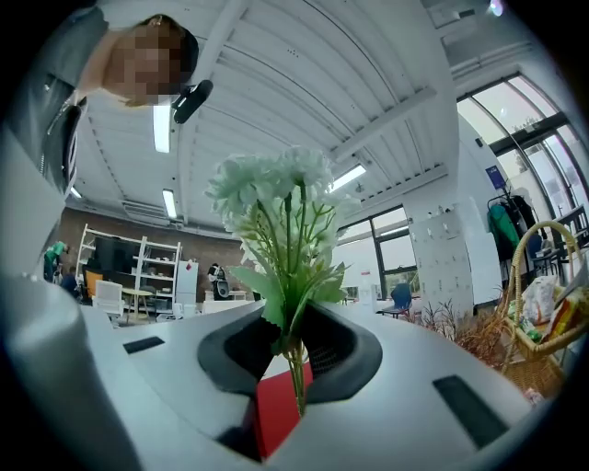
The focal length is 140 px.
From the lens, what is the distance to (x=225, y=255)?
4319 millimetres

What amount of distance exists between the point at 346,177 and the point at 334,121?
2.664ft

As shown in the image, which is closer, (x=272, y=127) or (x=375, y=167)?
(x=272, y=127)

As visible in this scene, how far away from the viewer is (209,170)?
6.962 ft

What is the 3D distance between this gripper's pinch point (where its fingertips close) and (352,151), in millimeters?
2154

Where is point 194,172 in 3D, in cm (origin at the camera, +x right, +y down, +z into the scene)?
(-182.0, -110.4, 208.2)

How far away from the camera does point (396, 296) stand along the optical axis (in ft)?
6.493

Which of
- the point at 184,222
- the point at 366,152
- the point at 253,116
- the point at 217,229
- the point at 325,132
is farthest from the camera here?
the point at 217,229

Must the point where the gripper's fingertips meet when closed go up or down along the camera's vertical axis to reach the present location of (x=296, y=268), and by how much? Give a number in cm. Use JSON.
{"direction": "up", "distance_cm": 2.8}

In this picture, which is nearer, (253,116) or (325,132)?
(253,116)

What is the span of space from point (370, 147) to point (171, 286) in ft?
17.320

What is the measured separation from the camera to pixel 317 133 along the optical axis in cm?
165.7

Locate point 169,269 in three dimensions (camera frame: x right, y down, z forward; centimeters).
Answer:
(-334.6, 98.6, 290.5)

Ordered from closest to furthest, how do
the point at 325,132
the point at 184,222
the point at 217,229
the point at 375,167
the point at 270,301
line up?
the point at 270,301
the point at 325,132
the point at 375,167
the point at 184,222
the point at 217,229

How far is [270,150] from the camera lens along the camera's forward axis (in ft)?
6.244

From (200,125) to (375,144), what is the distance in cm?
252.4

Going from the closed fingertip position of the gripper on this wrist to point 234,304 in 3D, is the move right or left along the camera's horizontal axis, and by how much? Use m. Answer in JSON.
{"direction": "left", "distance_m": 0.727}

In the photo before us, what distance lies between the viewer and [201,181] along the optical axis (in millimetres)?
2336

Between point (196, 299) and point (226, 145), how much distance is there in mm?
4005

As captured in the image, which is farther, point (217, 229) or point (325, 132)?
point (217, 229)

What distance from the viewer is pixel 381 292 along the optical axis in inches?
113.13

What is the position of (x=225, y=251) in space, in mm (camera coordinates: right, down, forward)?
(-2325, 622, 4377)

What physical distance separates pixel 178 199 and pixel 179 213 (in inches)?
27.43

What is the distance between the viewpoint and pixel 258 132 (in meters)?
1.588

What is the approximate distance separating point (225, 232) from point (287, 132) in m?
3.743

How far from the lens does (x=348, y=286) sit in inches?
142.81

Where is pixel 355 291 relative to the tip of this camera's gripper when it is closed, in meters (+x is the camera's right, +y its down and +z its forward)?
(1.653, 1.521, 3.322)
